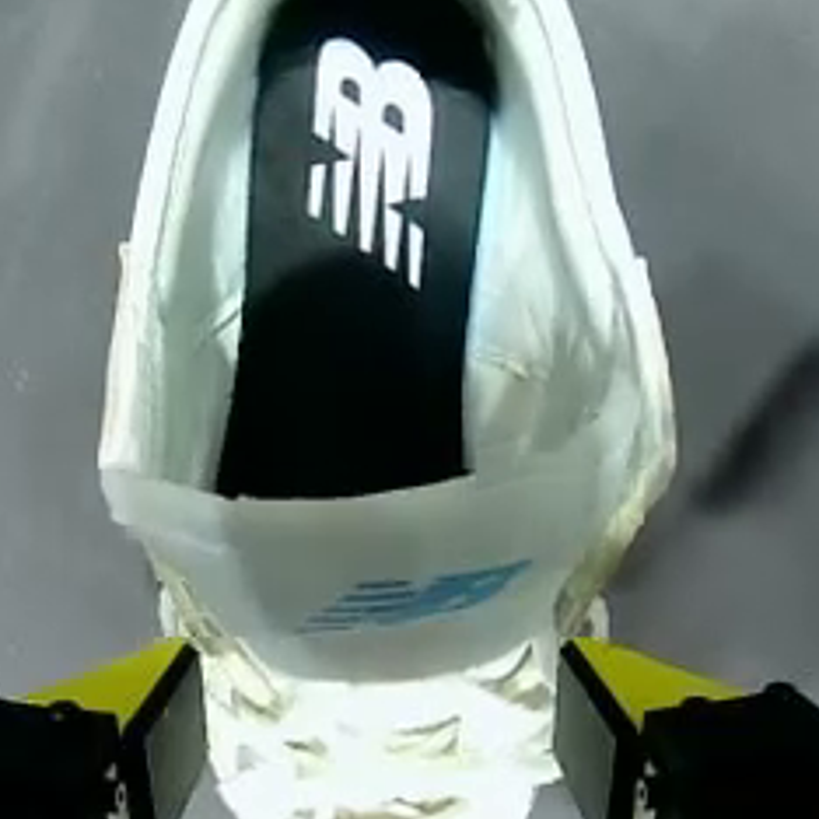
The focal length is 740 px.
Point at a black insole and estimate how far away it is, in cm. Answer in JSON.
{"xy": [376, 78], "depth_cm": 16.8}
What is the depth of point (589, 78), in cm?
21.0
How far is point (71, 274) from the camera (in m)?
0.217
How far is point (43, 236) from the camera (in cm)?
21.6
